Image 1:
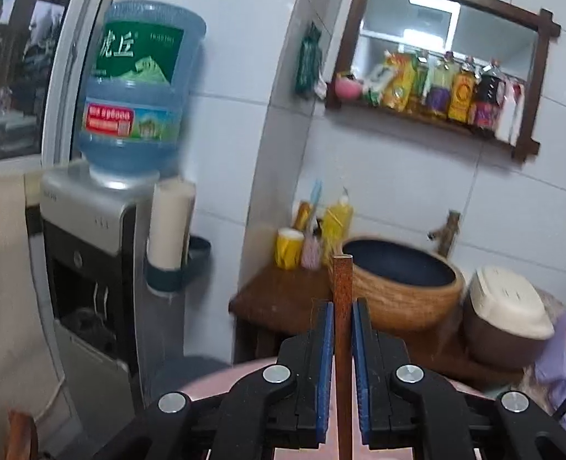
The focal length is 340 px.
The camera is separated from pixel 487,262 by 103.8cm.
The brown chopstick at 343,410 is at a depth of 11.9cm.
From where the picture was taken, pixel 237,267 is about 88.3cm away.
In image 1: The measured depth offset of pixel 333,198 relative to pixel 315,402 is 108.8cm.
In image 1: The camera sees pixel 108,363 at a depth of 73.8cm.
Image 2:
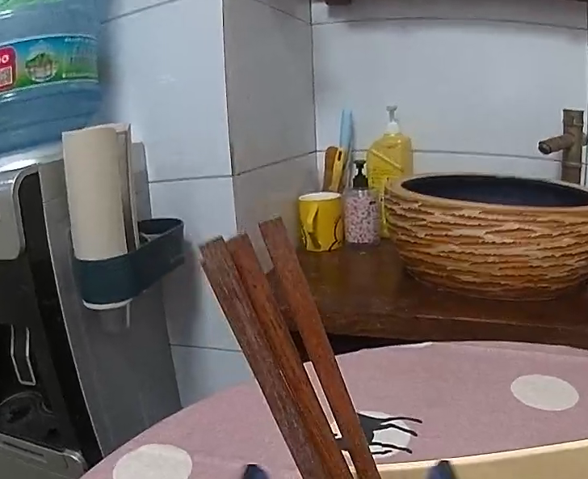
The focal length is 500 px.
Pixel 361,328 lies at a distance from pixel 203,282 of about 29.6cm.
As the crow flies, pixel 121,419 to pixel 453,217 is 59.0cm.
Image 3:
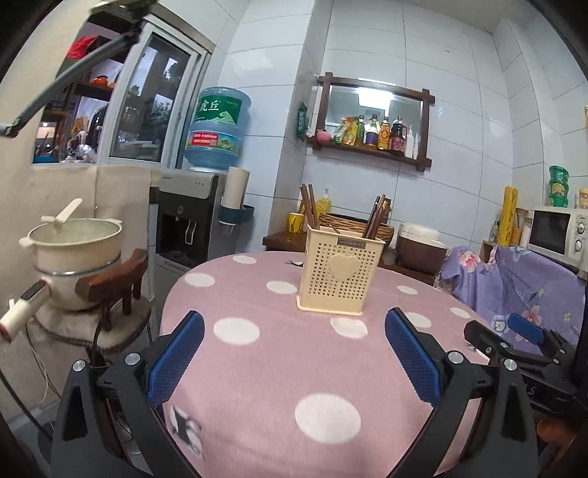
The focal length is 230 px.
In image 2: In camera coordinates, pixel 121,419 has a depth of 73.0cm.
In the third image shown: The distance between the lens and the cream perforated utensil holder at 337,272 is 39.5cm.
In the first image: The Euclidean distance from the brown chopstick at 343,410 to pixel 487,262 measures 115.3cm.
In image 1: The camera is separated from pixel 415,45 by 94.3cm.
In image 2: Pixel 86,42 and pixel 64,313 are 39.9cm apart.
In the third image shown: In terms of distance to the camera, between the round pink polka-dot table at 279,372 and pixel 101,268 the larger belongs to pixel 101,268.
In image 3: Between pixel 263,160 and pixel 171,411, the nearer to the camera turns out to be pixel 171,411.
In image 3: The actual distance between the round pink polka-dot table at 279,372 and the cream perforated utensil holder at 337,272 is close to 20.8cm.
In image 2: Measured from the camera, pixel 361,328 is 66.2cm away.
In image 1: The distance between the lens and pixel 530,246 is 97.0cm.
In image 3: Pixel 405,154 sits 109.6cm from the camera.
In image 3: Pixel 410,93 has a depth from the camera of 103.9cm.
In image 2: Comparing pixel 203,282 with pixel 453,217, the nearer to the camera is pixel 453,217.
